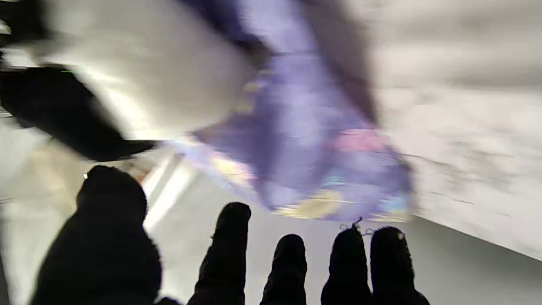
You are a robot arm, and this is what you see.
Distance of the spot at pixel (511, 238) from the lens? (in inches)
Approx. 13.7 in

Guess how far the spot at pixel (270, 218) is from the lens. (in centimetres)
Approx. 66.5 cm

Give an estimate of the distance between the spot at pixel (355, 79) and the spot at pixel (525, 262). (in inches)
Approx. 16.3 in

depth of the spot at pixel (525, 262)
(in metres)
Approx. 0.399 m

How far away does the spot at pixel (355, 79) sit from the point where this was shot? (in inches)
Approx. 9.1 in

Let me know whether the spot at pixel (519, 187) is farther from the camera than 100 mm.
Yep

